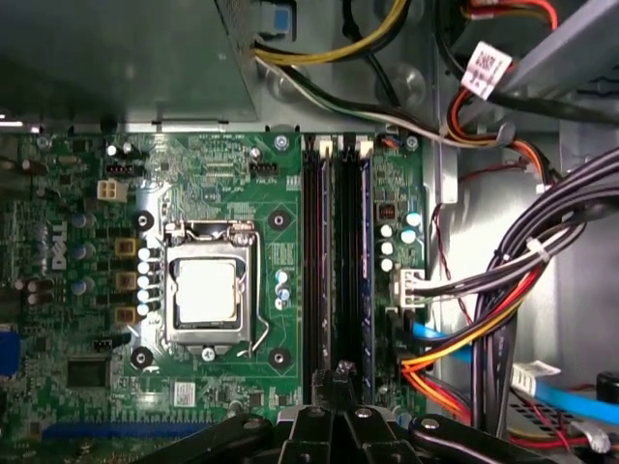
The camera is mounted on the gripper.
(1) Tell me how far into the scene the point at (583,148) sits, measured from the camera.
Solution: Approximately 17.1 cm.
(2) The point at (234,275): less than 30 cm from camera?
Solution: Yes.
(3) Looking at this photo, is the point at (489,273) or the point at (201,100) farther from where the picture was taken?
Solution: The point at (201,100).
(4) Can you tell how far the point at (455,175) is from the camera?
Solution: Approximately 21.9 cm.
